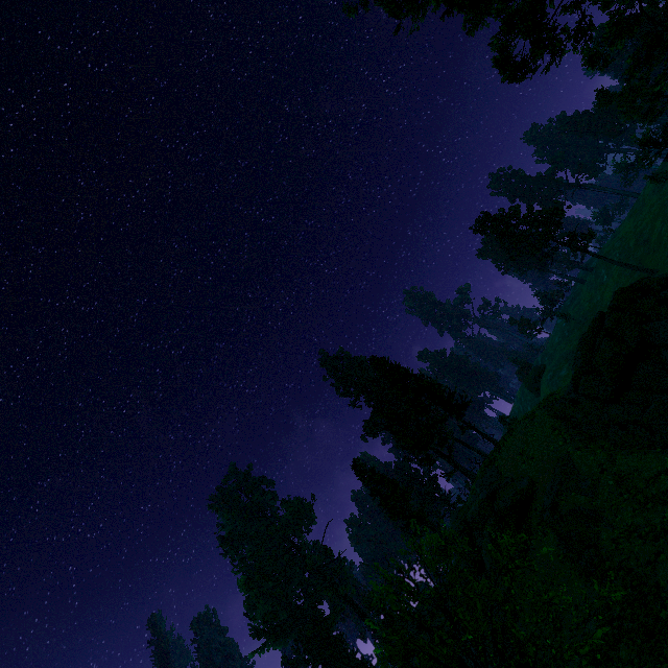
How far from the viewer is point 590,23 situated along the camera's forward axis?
68.5 ft

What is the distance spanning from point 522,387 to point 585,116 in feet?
212

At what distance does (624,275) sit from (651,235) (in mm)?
6316

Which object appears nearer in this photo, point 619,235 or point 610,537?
point 610,537

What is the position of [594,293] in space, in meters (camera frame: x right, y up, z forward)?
(48.32, 7.46, 61.97)

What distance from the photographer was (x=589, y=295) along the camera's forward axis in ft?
210

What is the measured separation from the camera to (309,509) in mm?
71688

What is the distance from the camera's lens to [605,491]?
19.3 metres

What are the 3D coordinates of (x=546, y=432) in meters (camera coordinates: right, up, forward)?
(15.53, -7.21, 24.42)

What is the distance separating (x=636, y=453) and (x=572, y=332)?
55.0 meters

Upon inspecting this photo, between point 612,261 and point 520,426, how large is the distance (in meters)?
32.5

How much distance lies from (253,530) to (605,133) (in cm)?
11852

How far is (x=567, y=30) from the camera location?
1867 centimetres

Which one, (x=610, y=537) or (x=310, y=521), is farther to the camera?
(x=310, y=521)

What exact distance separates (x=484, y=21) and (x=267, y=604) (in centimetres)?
8828

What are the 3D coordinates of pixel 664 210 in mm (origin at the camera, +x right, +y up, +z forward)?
(45868, 17173, 46375)

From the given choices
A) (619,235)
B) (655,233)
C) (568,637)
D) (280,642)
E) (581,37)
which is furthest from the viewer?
(280,642)

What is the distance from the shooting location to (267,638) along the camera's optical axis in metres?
67.9

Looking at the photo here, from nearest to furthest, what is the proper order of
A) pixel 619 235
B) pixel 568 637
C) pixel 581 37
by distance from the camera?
pixel 568 637 < pixel 581 37 < pixel 619 235

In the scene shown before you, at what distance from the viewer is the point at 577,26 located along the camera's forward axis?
70.3ft

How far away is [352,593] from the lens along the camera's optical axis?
236 ft

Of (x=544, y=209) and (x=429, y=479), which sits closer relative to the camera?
(x=544, y=209)

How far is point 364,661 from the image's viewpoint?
56031mm
